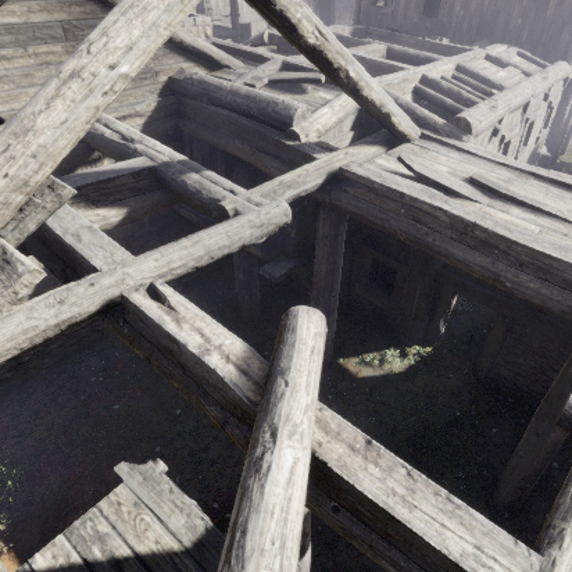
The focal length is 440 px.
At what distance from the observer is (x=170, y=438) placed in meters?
9.62

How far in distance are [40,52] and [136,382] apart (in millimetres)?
6668

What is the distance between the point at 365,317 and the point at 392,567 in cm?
906

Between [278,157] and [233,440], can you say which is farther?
[278,157]

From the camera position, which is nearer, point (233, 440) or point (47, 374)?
point (233, 440)

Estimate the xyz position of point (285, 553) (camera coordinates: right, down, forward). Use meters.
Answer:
(0.01, 1.50, 2.54)

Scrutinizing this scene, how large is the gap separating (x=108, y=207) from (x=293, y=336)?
14.2 feet

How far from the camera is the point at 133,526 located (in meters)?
5.94

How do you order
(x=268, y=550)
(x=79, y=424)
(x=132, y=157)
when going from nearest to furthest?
(x=268, y=550)
(x=132, y=157)
(x=79, y=424)

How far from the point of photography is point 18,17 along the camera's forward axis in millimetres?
7450

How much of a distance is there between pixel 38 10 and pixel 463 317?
1147 centimetres

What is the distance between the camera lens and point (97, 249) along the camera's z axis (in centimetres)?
525

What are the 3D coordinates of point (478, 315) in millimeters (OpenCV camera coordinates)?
(5477, 845, 11978)

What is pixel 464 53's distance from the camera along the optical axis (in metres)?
12.6

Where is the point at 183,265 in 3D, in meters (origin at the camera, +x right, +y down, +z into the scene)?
(-1.14, -0.24, 5.33)

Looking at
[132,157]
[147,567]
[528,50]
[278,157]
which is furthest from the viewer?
[528,50]

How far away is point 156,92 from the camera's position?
9.42 metres

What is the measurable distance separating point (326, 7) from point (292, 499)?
37.2 metres

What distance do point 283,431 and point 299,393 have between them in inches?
13.6

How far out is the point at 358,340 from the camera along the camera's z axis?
37.5ft

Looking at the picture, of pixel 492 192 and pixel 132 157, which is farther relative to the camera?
pixel 132 157

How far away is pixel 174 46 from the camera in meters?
9.30

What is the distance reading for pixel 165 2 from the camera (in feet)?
13.0
